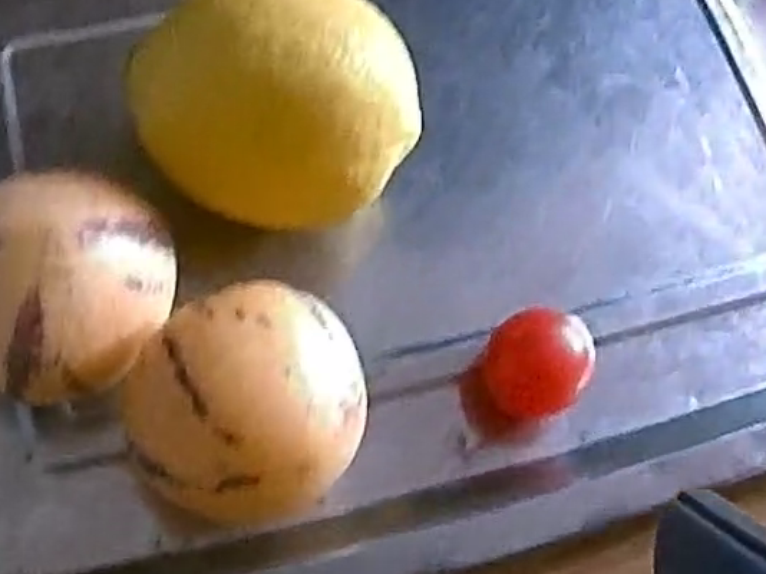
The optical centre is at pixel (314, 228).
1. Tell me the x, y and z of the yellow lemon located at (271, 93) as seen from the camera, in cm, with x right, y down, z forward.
-0.9, -3.0, 21.4
